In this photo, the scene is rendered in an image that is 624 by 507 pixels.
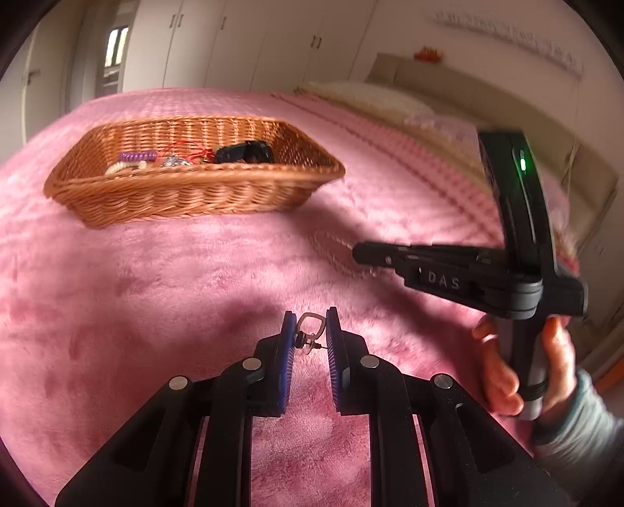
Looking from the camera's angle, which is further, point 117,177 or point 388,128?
point 388,128

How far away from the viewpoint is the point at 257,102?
805 millimetres

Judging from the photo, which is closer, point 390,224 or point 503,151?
point 503,151

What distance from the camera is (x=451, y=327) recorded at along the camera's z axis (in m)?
0.188

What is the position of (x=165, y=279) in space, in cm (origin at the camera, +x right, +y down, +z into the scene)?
(-9.9, 1.4, 14.1)

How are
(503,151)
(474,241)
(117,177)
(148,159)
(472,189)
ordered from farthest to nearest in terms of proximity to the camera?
(472,189)
(474,241)
(148,159)
(117,177)
(503,151)

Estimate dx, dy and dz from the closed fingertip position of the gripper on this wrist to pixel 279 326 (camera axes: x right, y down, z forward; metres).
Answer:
(-0.020, 0.008, 0.016)

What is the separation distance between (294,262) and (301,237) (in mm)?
37

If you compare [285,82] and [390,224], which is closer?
[390,224]

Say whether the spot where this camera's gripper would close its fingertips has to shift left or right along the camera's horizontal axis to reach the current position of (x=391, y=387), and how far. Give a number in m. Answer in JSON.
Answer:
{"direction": "right", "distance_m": 0.025}

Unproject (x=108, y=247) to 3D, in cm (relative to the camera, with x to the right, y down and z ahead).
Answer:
(-16.2, -0.8, 14.0)

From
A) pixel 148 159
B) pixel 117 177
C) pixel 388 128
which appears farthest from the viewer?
pixel 388 128

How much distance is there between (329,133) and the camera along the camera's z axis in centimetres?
62.4

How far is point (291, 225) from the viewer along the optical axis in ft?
0.763

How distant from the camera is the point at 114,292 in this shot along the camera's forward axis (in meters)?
0.118

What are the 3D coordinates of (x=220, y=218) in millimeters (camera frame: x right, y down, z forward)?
(-84, -37, 208)

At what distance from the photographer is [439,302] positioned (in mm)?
208

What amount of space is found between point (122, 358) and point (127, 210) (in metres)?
0.125

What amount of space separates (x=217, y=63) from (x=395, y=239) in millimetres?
2055

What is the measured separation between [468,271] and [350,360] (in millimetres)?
72

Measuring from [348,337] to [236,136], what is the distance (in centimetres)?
31.3

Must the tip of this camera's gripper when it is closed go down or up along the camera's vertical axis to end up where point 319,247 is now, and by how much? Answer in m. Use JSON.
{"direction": "up", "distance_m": 0.044}

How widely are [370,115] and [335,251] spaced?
962mm

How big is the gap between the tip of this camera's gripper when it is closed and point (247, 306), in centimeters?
4.6

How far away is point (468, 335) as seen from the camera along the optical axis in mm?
185

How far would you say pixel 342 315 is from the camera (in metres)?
0.166

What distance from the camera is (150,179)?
131 millimetres
